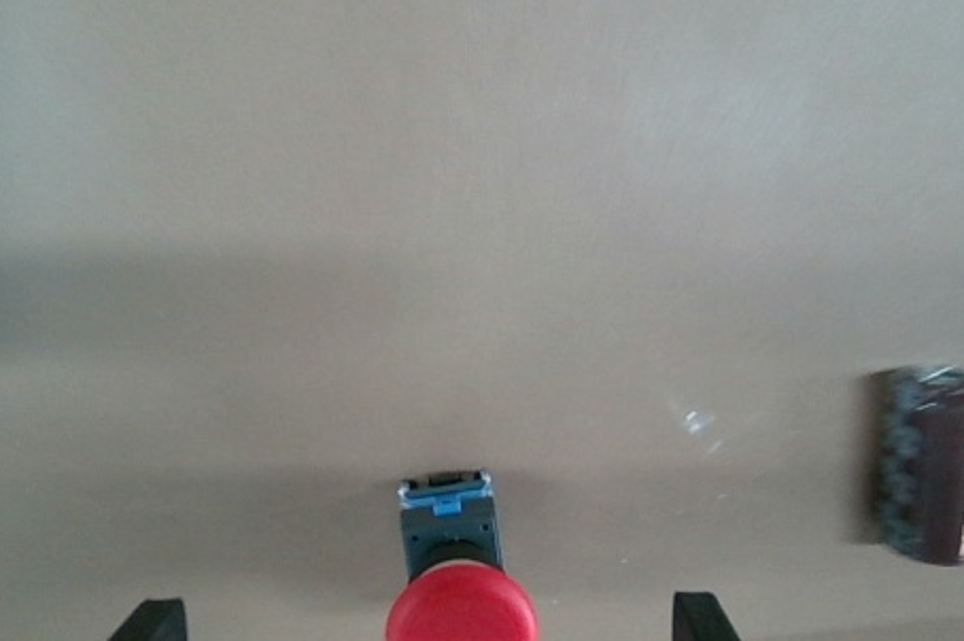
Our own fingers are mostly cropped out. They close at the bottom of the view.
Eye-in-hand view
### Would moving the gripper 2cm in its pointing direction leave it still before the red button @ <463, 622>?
Yep

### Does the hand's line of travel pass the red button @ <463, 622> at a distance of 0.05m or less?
Yep

